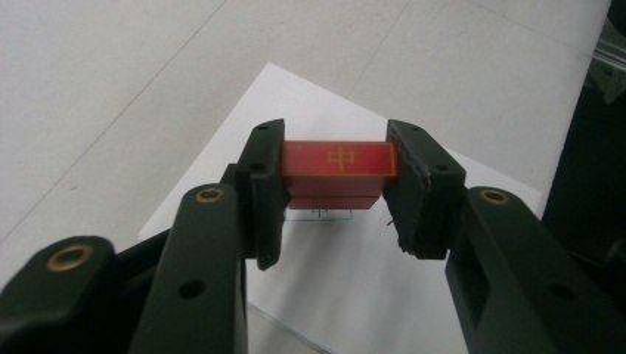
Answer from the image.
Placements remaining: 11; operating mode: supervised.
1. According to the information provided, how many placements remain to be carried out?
There are 11 placements remaining.
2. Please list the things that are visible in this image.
The image shows a black two-jawed gripper, a red block with a gold character, a white sheet of paper and a light-coloured surface.
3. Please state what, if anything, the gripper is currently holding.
The gripper is holding a red block marked with a gold character.
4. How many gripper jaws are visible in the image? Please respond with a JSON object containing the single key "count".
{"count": 2}
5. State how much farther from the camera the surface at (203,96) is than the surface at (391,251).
approximately 2.4 centimeters
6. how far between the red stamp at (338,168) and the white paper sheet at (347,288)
approximately 6.1 centimeters
